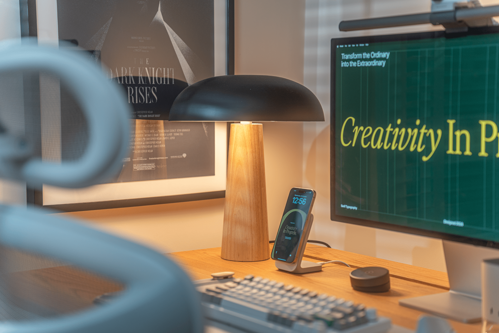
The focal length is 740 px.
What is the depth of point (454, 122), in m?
1.253
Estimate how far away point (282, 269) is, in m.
1.438
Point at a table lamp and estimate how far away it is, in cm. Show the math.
Pixel: (246, 147)
Endpoints: (244, 261), (246, 75)
Size in pixels = √((246 − 244)² + (261 − 75)²) = 186 px
Real size ≈ 36.2 cm
Distance = focal length × real size / size in pixels = 740 × 36.2 / 186 = 144.0 cm
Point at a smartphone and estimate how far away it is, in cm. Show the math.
Pixel: (293, 225)
Endpoints: (282, 260), (305, 188)
Size in pixels = √((305 − 282)² + (260 − 188)²) = 76 px
Real size ≈ 14.7 cm
Distance = focal length × real size / size in pixels = 740 × 14.7 / 76 = 143.1 cm
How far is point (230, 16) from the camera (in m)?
1.672
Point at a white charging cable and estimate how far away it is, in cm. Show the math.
Pixel: (334, 261)
Endpoints: (317, 262), (349, 265)
Size in pixels = √((349 − 317)² + (265 − 262)²) = 32 px
Real size ≈ 6.4 cm
Distance = focal length × real size / size in pixels = 740 × 6.4 / 32 = 148.0 cm
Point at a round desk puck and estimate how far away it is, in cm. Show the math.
Pixel: (370, 279)
Endpoints: (349, 278), (389, 280)
Size in pixels = √((389 − 349)² + (280 − 278)²) = 40 px
Real size ≈ 6.9 cm
Distance = focal length × real size / size in pixels = 740 × 6.9 / 40 = 127.7 cm
